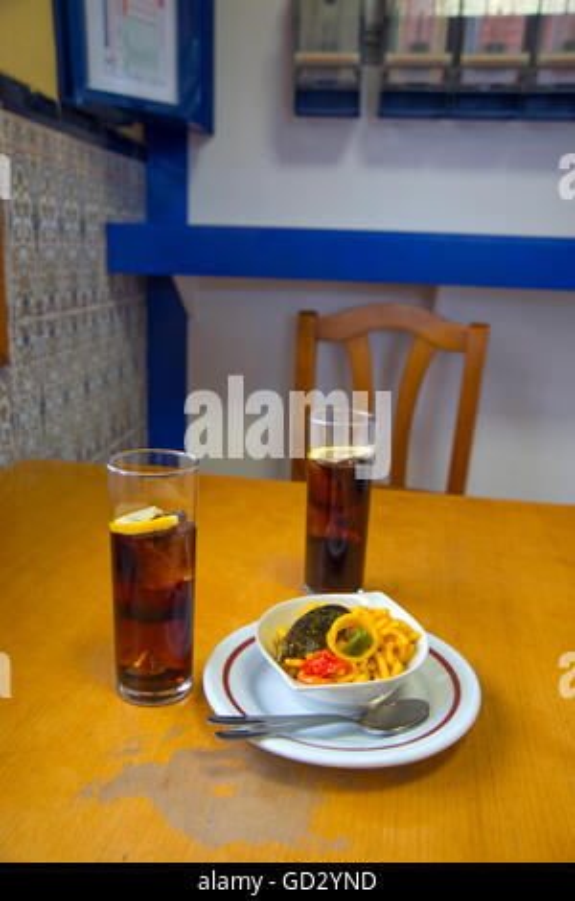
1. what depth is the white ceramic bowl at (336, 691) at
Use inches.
Approx. 25.4 inches
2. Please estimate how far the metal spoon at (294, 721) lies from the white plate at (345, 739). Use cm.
Approx. 3.4 centimetres
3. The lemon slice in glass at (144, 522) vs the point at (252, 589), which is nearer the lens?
The lemon slice in glass at (144, 522)
